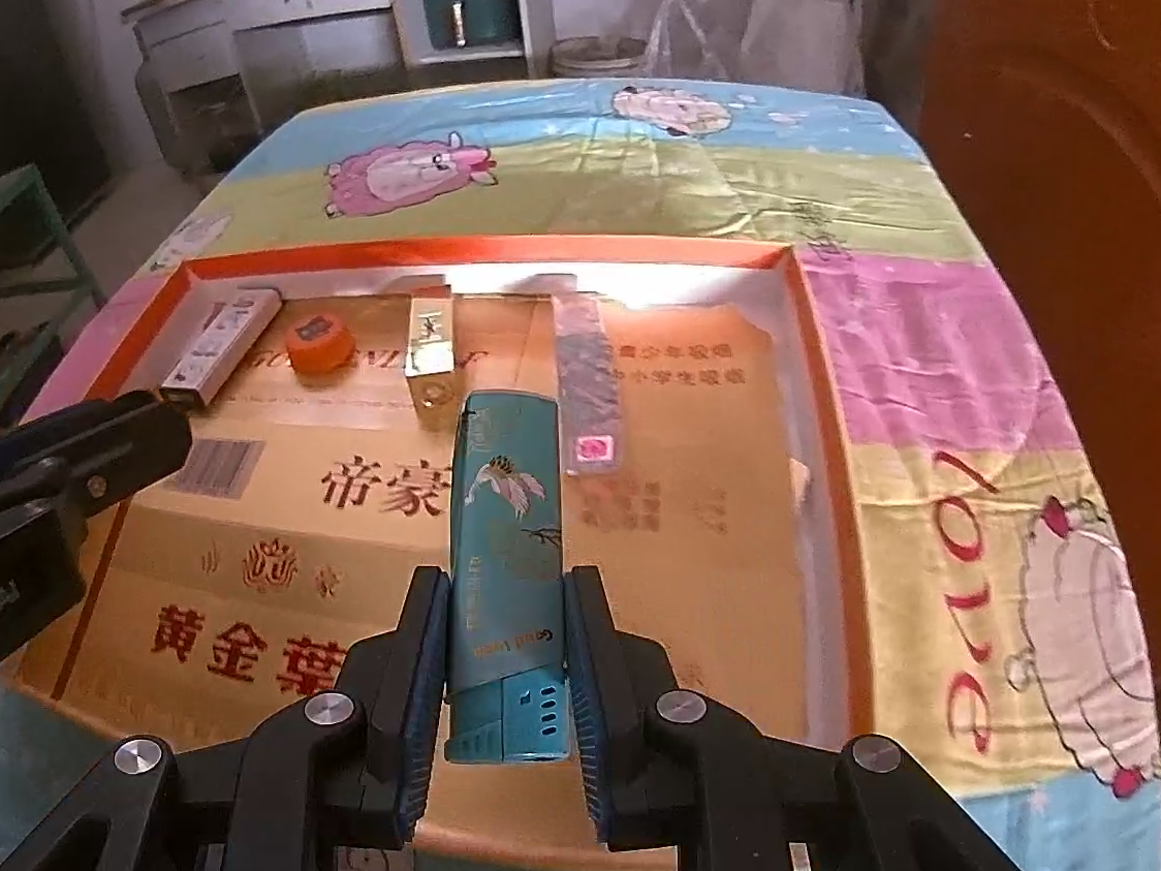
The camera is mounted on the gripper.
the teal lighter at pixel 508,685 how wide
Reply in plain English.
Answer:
The real-world width of the teal lighter at pixel 508,685 is close to 0.021 m.
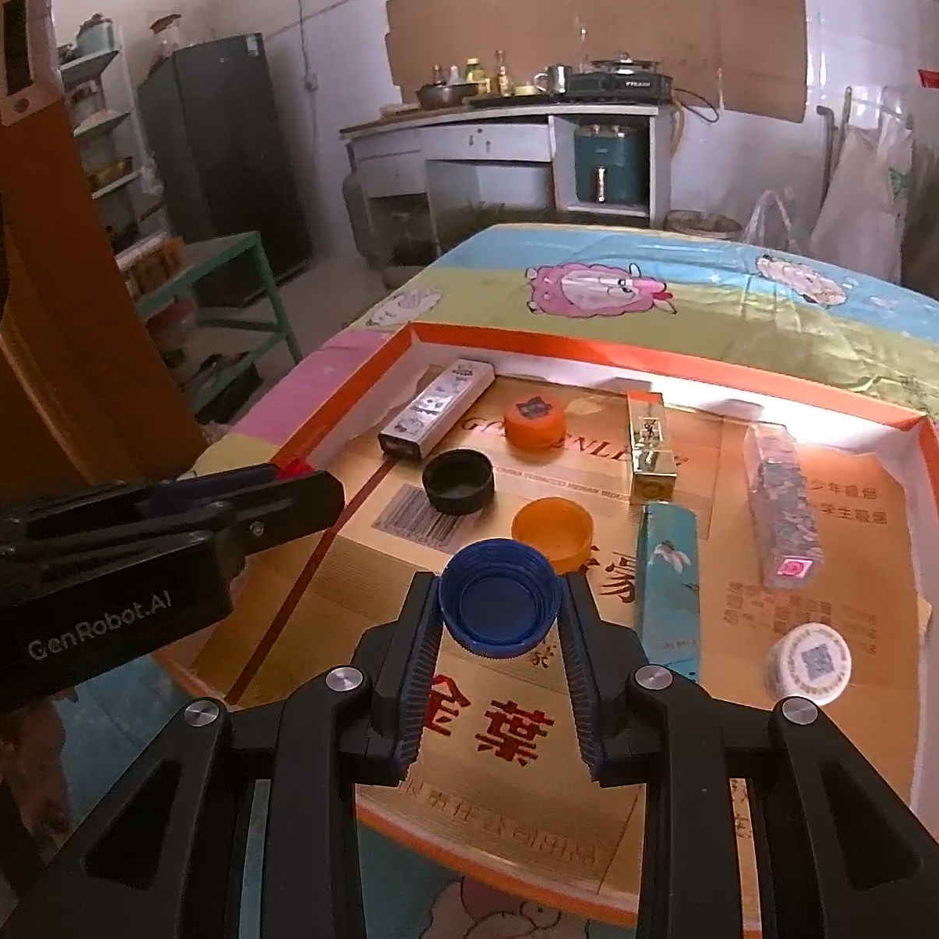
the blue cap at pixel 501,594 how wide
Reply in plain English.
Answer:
The real-world width of the blue cap at pixel 501,594 is close to 0.030 m.
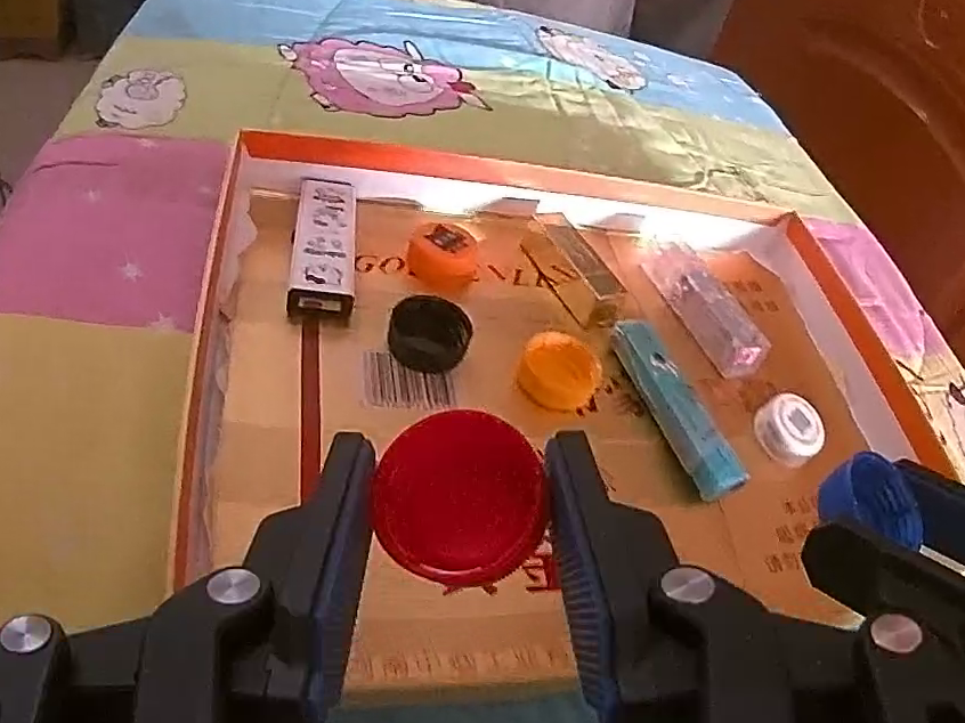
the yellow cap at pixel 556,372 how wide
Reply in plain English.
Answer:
The real-world width of the yellow cap at pixel 556,372 is close to 0.030 m.
